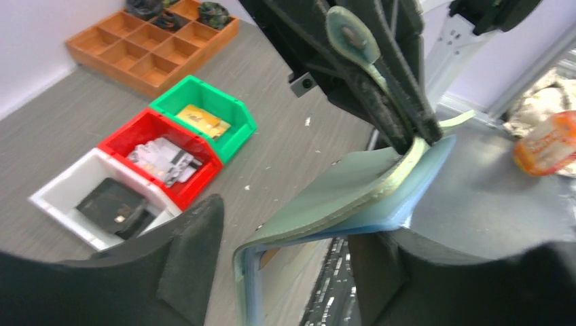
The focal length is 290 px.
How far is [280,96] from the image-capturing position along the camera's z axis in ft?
2.456

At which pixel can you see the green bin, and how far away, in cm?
(224,101), 61.9 cm

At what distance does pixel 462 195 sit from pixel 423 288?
70.3 centimetres

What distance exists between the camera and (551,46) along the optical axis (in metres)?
0.672

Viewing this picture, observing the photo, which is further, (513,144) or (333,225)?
(513,144)

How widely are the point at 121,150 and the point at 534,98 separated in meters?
0.993

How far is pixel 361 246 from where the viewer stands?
115 mm

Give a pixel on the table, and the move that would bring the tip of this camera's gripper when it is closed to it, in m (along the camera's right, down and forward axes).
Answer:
(68, 115), offset (-0.464, -0.123, 0.470)

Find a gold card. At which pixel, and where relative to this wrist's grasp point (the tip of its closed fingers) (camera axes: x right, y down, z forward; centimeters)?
(200, 119), offset (-19.0, -11.7, 49.4)

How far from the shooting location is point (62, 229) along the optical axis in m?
0.491

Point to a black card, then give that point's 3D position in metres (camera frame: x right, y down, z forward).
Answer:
(112, 204), at (-0.300, 0.067, 0.498)

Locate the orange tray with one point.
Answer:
(146, 58)

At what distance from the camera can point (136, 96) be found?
2.217 feet

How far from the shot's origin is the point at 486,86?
792mm

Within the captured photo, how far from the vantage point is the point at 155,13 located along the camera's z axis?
767 millimetres

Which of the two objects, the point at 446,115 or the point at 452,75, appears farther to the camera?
the point at 446,115

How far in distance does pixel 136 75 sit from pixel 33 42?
20.8 centimetres

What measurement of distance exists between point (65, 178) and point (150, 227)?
15.3 cm

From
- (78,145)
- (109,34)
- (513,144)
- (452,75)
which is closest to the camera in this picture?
(452,75)

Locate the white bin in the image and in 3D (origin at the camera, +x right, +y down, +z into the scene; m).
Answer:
(61, 177), at (-0.359, 0.020, 0.460)

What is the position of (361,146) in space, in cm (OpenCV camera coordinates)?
(17.4, -4.4, 69.8)

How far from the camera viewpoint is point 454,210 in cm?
63.5

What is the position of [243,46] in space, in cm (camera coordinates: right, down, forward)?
(-12.7, -34.0, 84.0)
